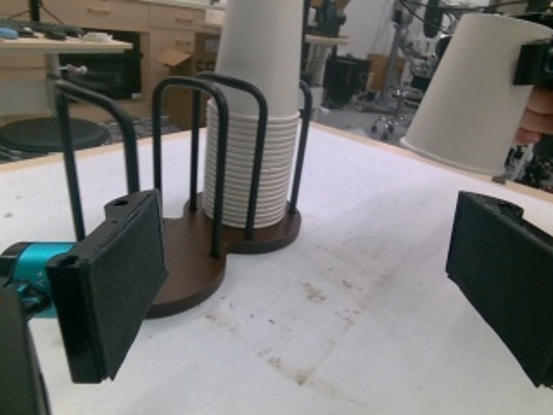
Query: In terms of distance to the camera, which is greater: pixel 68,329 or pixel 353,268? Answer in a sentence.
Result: That's pixel 353,268.
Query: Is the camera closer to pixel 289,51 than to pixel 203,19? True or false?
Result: True
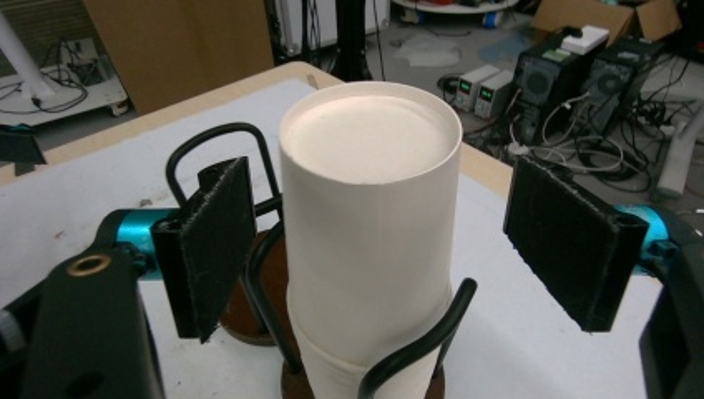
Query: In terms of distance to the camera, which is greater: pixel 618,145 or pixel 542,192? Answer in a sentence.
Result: That's pixel 618,145.
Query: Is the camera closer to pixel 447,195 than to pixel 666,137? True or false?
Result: True
